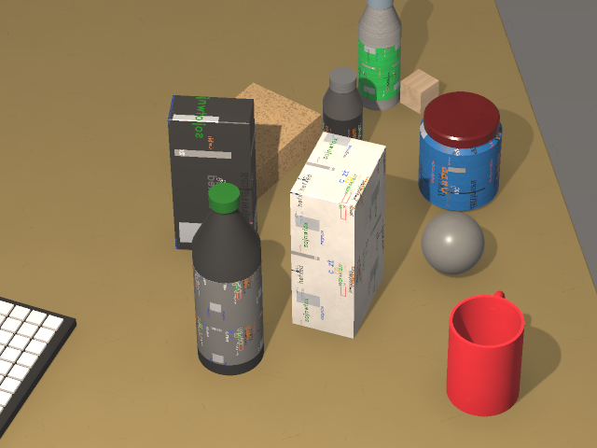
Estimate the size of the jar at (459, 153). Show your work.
Actual size ≈ 12.8 cm
Edges: (457, 210), (462, 92)
Size in pixels = sqrt((462 - 457)^2 + (210 - 92)^2) = 118 px
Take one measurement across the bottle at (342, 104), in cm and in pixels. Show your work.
Actual size ≈ 4.3 cm
Edges: (323, 104), (362, 104)
Size in pixels = 362 - 323 = 39 px
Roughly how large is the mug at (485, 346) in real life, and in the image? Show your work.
Actual size ≈ 12.0 cm
Edges: (482, 416), (488, 295)
Size in pixels = sqrt((488 - 482)^2 + (416 - 295)^2) = 121 px
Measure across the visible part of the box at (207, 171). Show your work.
Actual size ≈ 8.8 cm
Edges: (171, 172), (255, 170)
Size in pixels = sqrt((255 - 171)^2 + (172 - 170)^2) = 84 px
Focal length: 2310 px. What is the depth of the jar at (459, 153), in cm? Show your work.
Distance = focal length * actual size / size in pixels = 2310 * 12.8 / 118 = 250.6 cm
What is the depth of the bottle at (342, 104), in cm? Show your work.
Distance = focal length * actual size / size in pixels = 2310 * 4.3 / 39 = 254.7 cm
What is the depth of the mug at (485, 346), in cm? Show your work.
Distance = focal length * actual size / size in pixels = 2310 * 12.0 / 121 = 229.1 cm
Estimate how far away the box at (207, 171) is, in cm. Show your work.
Distance = focal length * actual size / size in pixels = 2310 * 8.8 / 84 = 242.0 cm
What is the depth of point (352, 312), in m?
2.35
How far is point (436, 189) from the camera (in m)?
2.50
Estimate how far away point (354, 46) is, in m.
2.73
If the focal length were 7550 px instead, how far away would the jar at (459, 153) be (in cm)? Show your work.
Distance = focal length * actual size / size in pixels = 7550 * 12.8 / 118 = 819.0 cm
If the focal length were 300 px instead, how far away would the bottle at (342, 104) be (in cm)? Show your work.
Distance = focal length * actual size / size in pixels = 300 * 4.3 / 39 = 33.1 cm
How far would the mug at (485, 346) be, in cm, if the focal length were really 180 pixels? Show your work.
Distance = focal length * actual size / size in pixels = 180 * 12.0 / 121 = 17.9 cm
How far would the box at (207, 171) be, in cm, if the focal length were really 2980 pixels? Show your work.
Distance = focal length * actual size / size in pixels = 2980 * 8.8 / 84 = 312.2 cm
